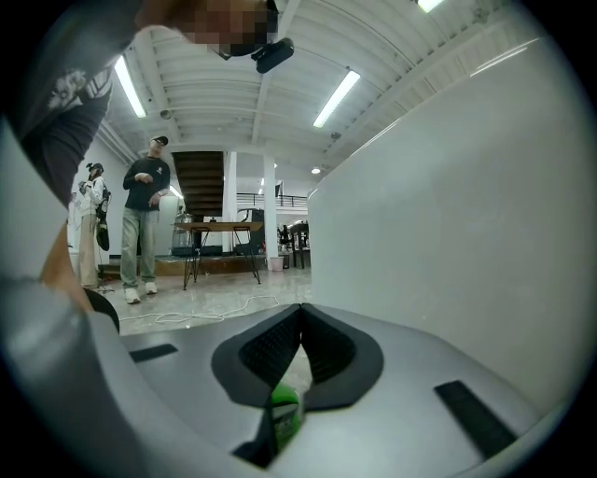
Given the spot at (261, 114) and the spot at (173, 253), the farther one from the lens is the spot at (173, 253).
From the viewpoint of this photo, the spot at (280, 285) is 154 cm away.
Depth comparison of the spot at (272, 178) and the spot at (318, 275): the farther is the spot at (272, 178).
The nearer to the camera, of the spot at (194, 288) and the spot at (250, 217), is the spot at (194, 288).
